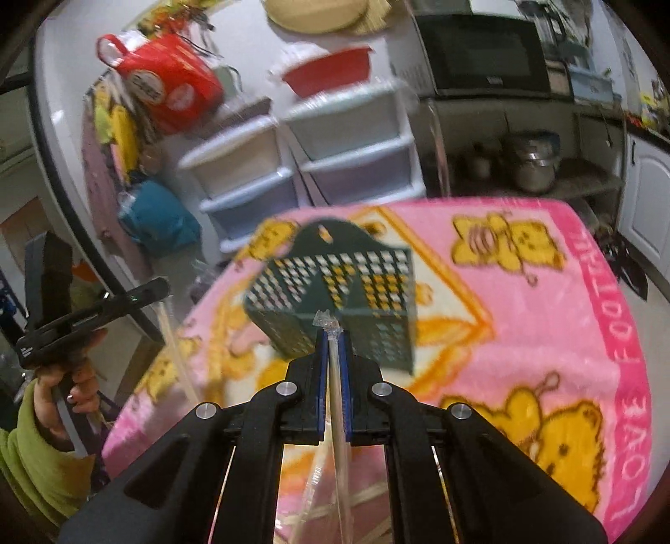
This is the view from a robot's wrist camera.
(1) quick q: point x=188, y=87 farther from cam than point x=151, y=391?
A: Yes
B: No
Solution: A
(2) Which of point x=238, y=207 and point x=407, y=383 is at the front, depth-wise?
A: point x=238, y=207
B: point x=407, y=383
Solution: B
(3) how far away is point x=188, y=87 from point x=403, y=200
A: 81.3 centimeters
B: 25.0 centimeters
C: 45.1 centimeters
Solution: A
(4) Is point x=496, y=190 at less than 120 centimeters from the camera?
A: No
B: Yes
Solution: B
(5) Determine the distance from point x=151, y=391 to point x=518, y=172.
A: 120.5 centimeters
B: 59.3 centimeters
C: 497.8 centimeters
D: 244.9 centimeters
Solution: A
